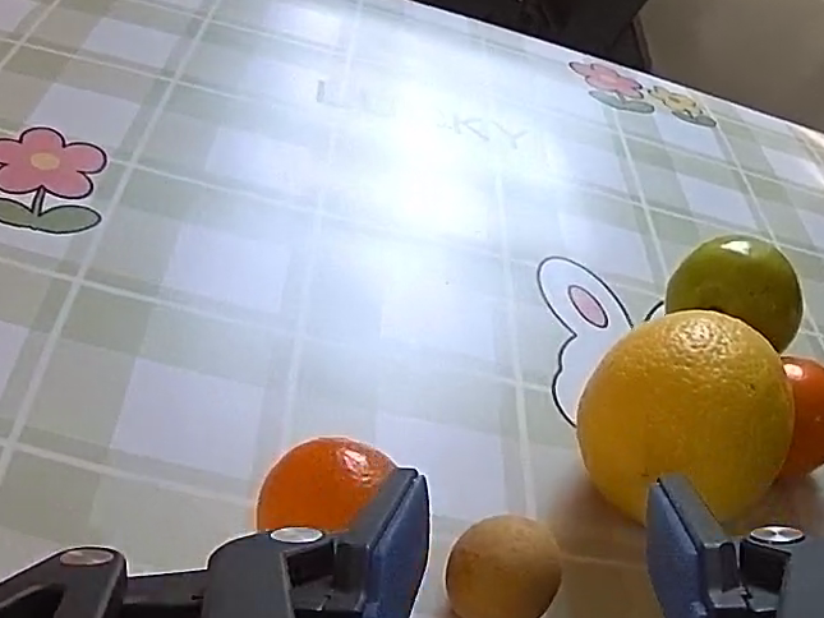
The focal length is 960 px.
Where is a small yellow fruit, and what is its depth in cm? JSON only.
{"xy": [505, 561], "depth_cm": 19.4}
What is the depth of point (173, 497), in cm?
19.8
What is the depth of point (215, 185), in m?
0.290
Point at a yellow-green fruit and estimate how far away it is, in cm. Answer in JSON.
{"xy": [690, 393], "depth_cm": 21.7}
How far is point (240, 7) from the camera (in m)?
0.396
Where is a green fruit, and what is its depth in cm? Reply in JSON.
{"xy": [740, 277], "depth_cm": 28.9}
